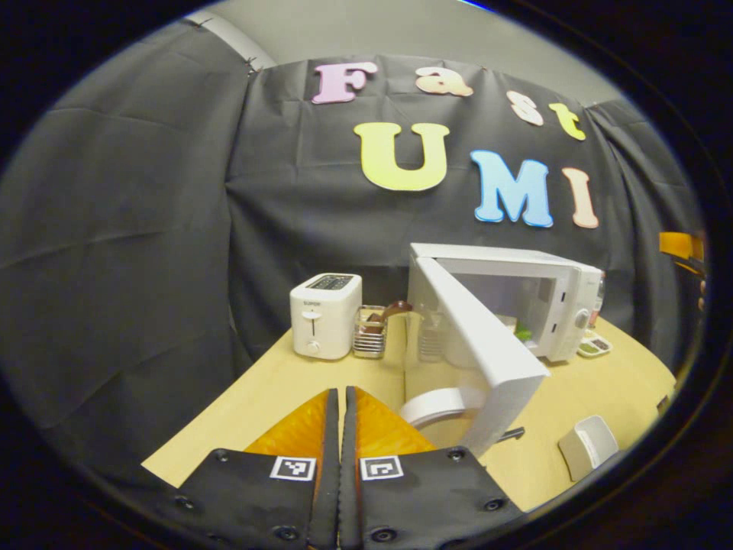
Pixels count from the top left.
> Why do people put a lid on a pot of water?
A lid traps heat, so the water boils faster.
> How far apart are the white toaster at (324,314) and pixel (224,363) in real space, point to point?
Roughly 55.5 centimetres in a straight line.
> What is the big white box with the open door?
A microwave oven.
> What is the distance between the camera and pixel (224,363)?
It's 72.0 centimetres away.
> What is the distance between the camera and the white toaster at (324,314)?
49.0 centimetres, roughly.
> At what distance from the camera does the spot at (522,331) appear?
Somewhere near 49.1 centimetres.
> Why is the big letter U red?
It's not red; it's yellow.
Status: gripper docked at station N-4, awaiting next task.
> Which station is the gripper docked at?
The gripper is docked at station N-4.
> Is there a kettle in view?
No, there isn't.
